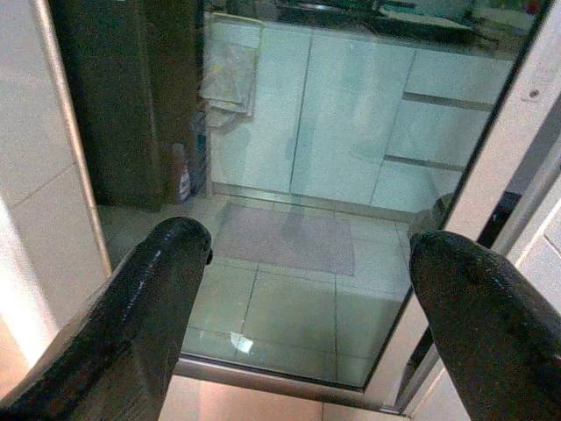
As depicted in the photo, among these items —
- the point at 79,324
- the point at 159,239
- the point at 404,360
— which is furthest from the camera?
the point at 404,360

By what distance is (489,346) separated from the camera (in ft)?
0.23

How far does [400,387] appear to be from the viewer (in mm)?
770

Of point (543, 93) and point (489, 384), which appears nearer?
point (489, 384)

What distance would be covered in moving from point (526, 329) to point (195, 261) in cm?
7.3

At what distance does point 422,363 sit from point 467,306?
0.73 metres

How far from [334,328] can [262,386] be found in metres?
0.22

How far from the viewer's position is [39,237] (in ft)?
1.53

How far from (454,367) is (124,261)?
0.08 m

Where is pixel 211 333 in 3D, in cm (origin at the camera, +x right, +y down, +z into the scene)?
(-16.9, 31.0, 86.1)

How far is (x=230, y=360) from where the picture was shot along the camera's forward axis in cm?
86.0

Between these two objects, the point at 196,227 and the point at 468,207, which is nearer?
the point at 196,227

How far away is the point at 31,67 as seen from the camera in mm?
421

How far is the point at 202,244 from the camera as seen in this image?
98 mm

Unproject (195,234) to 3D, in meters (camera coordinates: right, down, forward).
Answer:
(-0.023, 0.007, 0.094)

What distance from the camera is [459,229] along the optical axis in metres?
0.50

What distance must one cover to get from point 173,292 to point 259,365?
0.86 meters

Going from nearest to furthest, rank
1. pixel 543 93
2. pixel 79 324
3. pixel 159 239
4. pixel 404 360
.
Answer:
1. pixel 79 324
2. pixel 159 239
3. pixel 543 93
4. pixel 404 360

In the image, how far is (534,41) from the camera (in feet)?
1.21

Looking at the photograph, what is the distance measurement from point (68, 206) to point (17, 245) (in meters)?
0.09

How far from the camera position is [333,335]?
0.81m

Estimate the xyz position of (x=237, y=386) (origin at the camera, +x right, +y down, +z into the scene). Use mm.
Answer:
(-102, 417, 818)

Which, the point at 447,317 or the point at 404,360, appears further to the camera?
the point at 404,360
